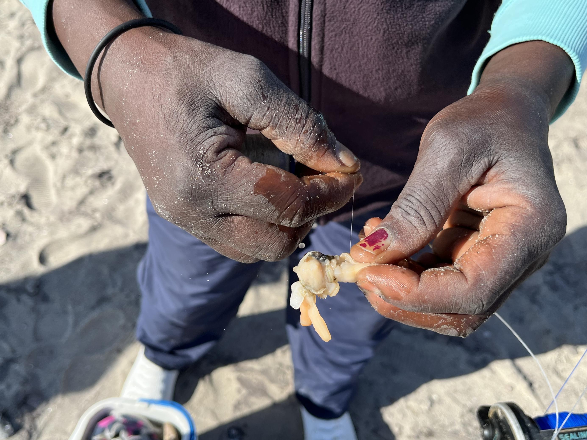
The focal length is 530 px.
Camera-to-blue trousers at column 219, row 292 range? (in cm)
About 72.3 centimetres.

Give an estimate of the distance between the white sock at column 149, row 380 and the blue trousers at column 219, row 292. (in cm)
About 26.0 centimetres.

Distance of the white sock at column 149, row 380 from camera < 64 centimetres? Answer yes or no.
No.

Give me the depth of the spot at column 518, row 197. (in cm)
About 43.9 centimetres.

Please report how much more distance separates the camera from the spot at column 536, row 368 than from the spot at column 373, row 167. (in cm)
About 34.2 centimetres.

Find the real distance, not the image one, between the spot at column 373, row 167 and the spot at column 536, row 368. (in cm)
About 59.2 centimetres.

